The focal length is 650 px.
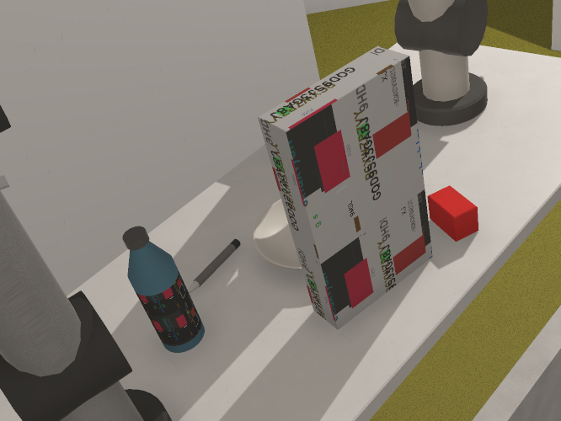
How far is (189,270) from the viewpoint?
1.013m

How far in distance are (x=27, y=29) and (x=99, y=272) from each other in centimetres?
47.8

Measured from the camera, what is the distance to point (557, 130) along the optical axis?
107.3cm

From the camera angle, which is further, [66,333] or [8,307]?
[66,333]

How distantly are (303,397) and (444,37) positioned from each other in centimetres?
61.5

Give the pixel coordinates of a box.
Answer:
(352, 182)

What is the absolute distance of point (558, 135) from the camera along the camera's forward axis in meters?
1.064

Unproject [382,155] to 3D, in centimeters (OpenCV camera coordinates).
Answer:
(11.9, -6.4, 76.7)

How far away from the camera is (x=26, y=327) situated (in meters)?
0.570

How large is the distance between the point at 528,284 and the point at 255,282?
1.268 metres

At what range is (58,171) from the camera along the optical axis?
4.305 feet

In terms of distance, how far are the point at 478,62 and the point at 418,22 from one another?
0.279 metres

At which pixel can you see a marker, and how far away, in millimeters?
(214, 265), 991 millimeters

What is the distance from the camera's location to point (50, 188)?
4.303 feet

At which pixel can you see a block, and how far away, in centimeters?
(453, 213), 90.8 centimeters

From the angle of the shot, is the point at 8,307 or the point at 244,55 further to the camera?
the point at 244,55

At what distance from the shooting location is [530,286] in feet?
6.392

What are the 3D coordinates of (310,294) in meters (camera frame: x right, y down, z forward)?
(0.040, 0.111, 0.866)

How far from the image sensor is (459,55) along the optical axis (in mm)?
1104

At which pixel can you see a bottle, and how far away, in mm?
[162, 292], 817 mm
